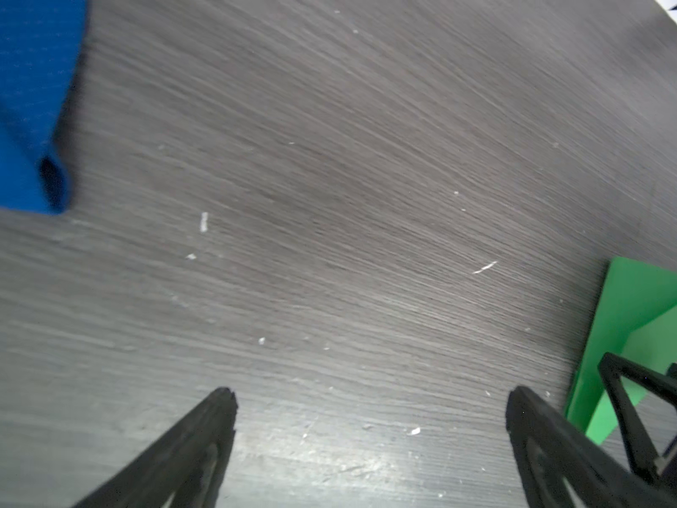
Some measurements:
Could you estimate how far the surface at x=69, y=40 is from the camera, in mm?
140 millimeters
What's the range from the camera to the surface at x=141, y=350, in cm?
15.3 centimeters
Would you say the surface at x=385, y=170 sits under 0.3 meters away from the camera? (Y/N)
Y
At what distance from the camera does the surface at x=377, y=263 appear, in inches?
7.1 inches
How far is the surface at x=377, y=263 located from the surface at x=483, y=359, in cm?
10.6 centimeters
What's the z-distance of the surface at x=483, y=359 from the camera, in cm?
20.0 centimeters
